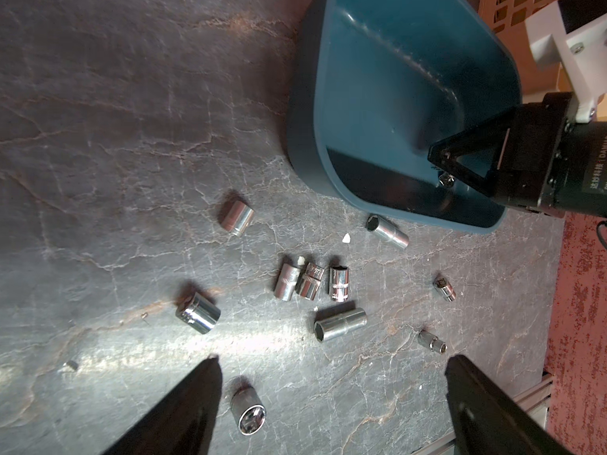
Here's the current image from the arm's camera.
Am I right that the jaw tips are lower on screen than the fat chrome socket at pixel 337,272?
Yes.
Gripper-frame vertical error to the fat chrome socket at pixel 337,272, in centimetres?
Down: 5.0 cm.
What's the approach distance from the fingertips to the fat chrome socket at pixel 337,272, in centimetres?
11.8 cm.
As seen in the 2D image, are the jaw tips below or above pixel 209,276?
Below.
